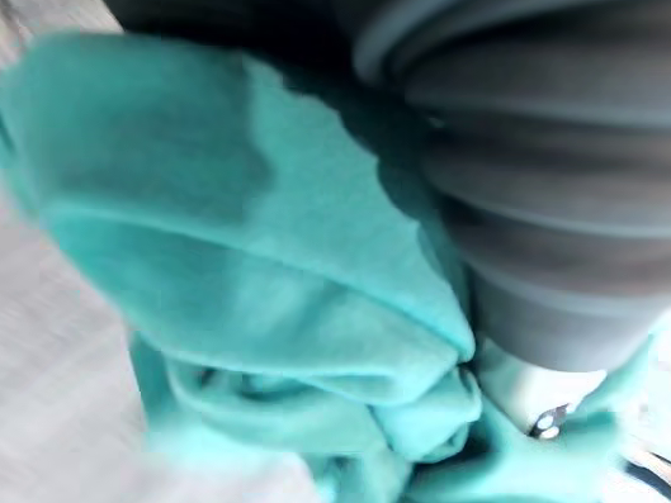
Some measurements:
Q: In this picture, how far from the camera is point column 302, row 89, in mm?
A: Roughly 83 mm.
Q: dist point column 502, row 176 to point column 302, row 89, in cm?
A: Roughly 4.5 cm.
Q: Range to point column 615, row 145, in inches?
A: Roughly 2.5 in.
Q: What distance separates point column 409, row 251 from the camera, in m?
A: Roughly 0.084 m.
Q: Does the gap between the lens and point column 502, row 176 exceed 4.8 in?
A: No.
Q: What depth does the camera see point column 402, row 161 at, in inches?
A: Roughly 3.2 in.
